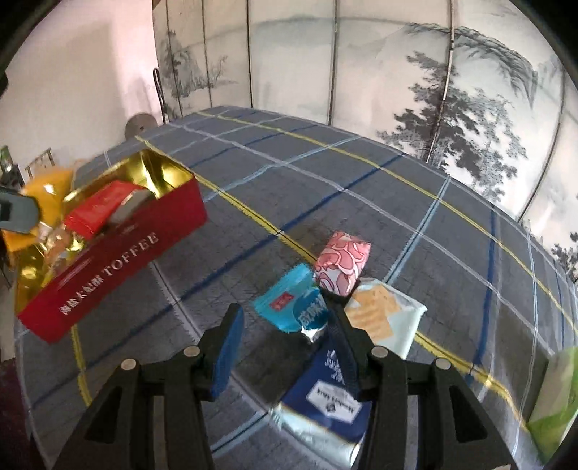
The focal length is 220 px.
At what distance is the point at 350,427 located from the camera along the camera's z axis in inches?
3.36

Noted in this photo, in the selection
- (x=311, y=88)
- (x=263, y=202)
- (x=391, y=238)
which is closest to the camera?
(x=391, y=238)

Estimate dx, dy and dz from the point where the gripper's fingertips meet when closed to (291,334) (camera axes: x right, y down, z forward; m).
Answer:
(0.003, 0.019, 0.010)

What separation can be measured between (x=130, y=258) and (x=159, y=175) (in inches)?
6.44

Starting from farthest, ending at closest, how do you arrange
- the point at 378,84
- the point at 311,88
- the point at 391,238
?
the point at 311,88
the point at 378,84
the point at 391,238

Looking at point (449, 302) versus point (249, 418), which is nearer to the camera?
point (249, 418)

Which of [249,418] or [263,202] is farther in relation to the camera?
[263,202]

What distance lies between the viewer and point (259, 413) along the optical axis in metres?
0.104

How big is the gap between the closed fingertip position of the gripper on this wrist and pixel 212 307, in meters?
0.058

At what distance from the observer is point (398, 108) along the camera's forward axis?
0.640 metres

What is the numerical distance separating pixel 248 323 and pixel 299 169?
22.2 cm

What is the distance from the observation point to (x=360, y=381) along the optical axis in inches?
2.46

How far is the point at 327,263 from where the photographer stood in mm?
151

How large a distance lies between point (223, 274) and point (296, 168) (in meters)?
0.191

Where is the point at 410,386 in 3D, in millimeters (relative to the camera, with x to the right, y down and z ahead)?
(45, 49, 59)

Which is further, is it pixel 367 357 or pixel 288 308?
pixel 288 308

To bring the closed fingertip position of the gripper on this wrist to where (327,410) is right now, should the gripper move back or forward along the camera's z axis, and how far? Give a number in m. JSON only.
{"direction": "back", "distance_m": 0.036}

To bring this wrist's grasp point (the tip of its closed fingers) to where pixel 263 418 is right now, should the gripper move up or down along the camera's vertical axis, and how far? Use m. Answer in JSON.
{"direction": "down", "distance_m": 0.061}

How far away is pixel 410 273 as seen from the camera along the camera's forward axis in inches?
6.80

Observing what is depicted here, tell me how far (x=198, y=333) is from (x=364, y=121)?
978 mm

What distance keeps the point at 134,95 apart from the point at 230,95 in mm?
2013

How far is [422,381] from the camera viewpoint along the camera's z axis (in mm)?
58

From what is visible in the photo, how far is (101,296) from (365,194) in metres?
0.304

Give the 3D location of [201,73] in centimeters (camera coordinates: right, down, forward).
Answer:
(-61.1, -130.3, 115.9)

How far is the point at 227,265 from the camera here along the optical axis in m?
0.178

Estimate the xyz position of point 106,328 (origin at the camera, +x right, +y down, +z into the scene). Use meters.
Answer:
(-0.147, 0.064, 0.131)

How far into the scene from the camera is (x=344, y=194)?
0.824 feet
